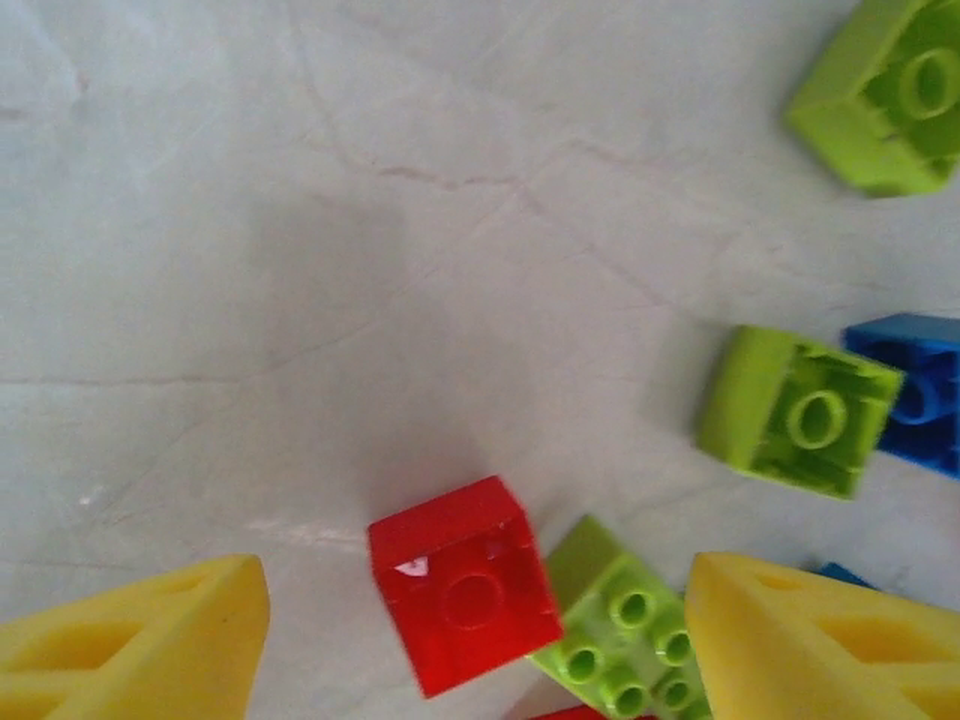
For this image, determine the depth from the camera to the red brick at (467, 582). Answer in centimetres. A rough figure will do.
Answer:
~12 centimetres.
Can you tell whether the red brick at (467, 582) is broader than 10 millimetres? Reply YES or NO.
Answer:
YES.
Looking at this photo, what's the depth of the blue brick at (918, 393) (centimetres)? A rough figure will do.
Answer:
~14 centimetres.
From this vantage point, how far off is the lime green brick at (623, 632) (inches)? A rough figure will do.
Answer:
~5 inches.
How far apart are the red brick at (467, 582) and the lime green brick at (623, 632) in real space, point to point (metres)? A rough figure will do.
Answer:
~0.04 metres.
